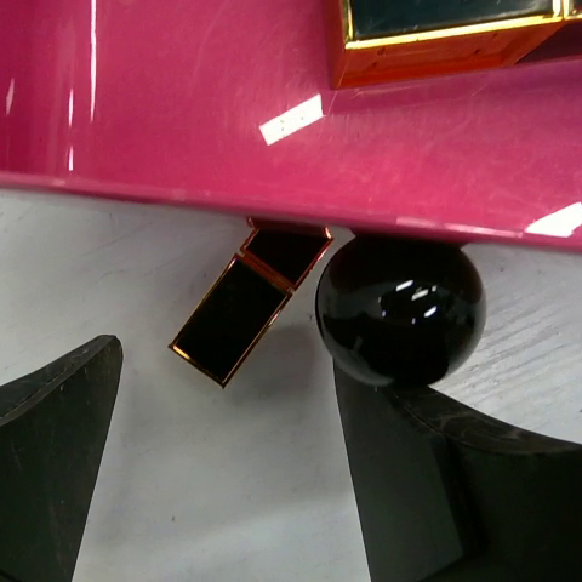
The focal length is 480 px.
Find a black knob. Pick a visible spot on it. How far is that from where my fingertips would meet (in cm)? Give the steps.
Where the fingertips would meet: pixel (224, 349), depth ≈ 14.9 cm
Black knob: pixel (400, 302), depth ≈ 7.8 cm
Ahead = object depth - fingertip depth = 7.8 - 14.9 = -7.1 cm
Right of the fingertips ≈ 3.2 cm
Down from the fingertips ≈ -1.6 cm
Straight-line distance = √(ahead² + right² + down²) = √((-7.1)² + 3.2² + (-1.6)²) = 8.0 cm
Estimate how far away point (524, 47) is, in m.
0.09
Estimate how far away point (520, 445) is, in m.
0.07
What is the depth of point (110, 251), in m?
0.17
